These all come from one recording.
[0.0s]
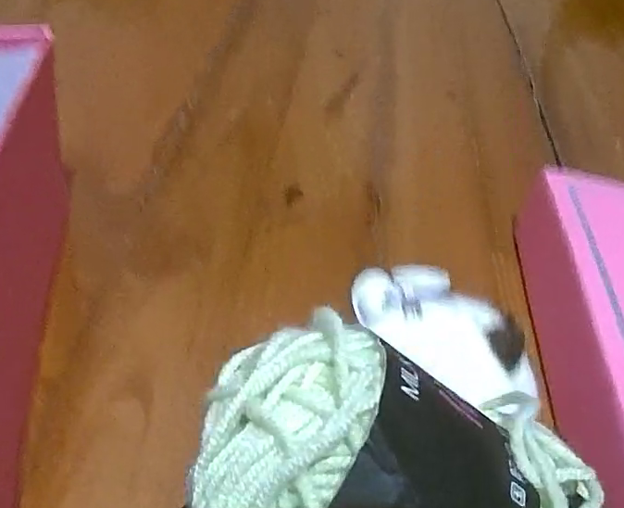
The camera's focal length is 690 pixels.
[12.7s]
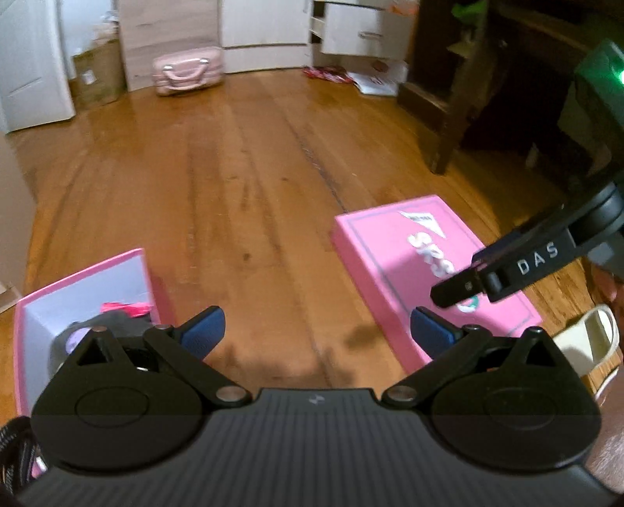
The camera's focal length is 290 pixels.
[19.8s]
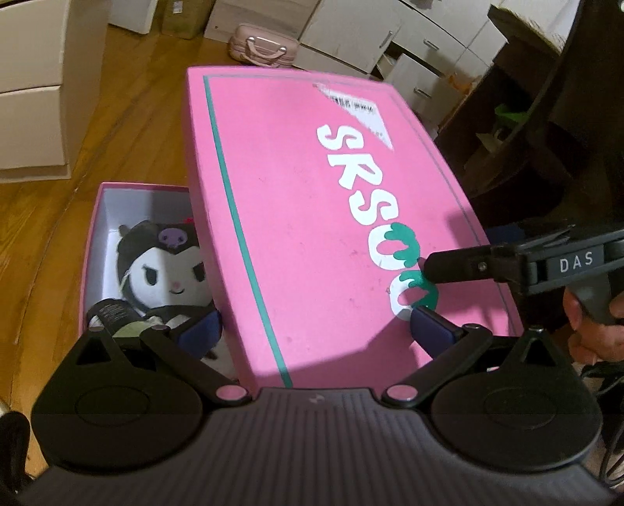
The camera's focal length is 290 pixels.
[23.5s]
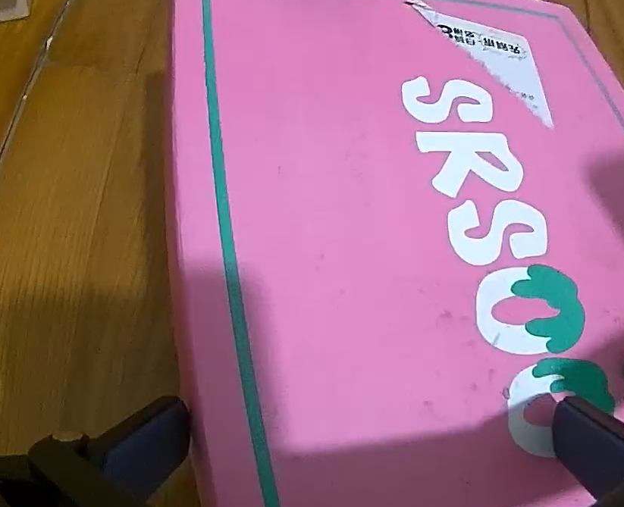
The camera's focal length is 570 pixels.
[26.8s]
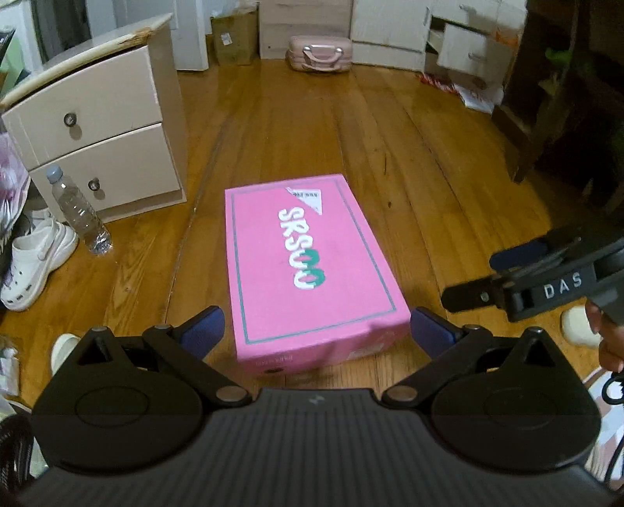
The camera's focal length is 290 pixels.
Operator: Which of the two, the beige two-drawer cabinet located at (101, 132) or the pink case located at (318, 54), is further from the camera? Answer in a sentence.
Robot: Checking the beige two-drawer cabinet located at (101, 132) against the pink case located at (318, 54), the farther from the camera turns out to be the pink case.
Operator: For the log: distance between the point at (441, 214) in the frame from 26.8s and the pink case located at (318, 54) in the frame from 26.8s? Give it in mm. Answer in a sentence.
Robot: The vector from the point at (441, 214) in the frame from 26.8s to the pink case located at (318, 54) in the frame from 26.8s has a length of 822mm.
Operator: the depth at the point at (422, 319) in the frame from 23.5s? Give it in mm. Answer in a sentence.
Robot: The point at (422, 319) in the frame from 23.5s lies at roughly 148mm from the camera.
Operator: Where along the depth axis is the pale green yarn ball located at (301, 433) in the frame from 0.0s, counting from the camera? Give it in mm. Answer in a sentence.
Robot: From the lens, the pale green yarn ball located at (301, 433) in the frame from 0.0s is about 124mm away.
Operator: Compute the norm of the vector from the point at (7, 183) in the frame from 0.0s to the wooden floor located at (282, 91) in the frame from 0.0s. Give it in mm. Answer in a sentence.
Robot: The real-world distance between the point at (7, 183) in the frame from 0.0s and the wooden floor located at (282, 91) in the frame from 0.0s is approximately 273mm.
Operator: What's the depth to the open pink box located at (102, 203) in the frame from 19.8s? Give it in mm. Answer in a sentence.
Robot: The open pink box located at (102, 203) in the frame from 19.8s appears at a camera distance of 294mm.
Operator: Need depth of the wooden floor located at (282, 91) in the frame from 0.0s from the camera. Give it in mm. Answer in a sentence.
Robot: The range from the camera to the wooden floor located at (282, 91) in the frame from 0.0s is 472mm.
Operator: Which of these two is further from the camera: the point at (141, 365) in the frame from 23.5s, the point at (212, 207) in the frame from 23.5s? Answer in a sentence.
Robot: Between the point at (141, 365) in the frame from 23.5s and the point at (212, 207) in the frame from 23.5s, the one lying at greater depth is the point at (141, 365) in the frame from 23.5s.
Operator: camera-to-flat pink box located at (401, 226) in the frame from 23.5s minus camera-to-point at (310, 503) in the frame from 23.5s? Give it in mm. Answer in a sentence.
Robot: The difference in camera distance, the flat pink box located at (401, 226) in the frame from 23.5s minus the point at (310, 503) in the frame from 23.5s, is 42mm.
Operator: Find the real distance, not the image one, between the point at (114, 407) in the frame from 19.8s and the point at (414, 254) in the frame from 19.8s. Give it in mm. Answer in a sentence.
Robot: Between the point at (114, 407) in the frame from 19.8s and the point at (414, 254) in the frame from 19.8s, the distance is 158mm.
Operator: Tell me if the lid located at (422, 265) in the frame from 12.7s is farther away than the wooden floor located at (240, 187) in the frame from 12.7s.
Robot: no
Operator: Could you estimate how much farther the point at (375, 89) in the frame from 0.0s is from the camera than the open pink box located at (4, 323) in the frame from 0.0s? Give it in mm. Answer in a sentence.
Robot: The difference in camera distance, the point at (375, 89) in the frame from 0.0s minus the open pink box located at (4, 323) in the frame from 0.0s, is 263mm.
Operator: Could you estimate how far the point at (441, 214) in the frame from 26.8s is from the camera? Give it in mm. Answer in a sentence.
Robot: From where the picture was taken, the point at (441, 214) in the frame from 26.8s is about 551mm away.
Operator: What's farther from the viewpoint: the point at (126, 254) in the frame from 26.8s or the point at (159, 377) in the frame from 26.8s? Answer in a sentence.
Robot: When the point at (126, 254) in the frame from 26.8s and the point at (159, 377) in the frame from 26.8s are compared by camera distance, the farther is the point at (126, 254) in the frame from 26.8s.
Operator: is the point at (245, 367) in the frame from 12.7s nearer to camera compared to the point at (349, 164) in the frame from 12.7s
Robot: yes
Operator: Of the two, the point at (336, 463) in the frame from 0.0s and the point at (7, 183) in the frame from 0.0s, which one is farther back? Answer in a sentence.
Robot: Looking at the point at (336, 463) in the frame from 0.0s and the point at (7, 183) in the frame from 0.0s, the one further back is the point at (7, 183) in the frame from 0.0s.
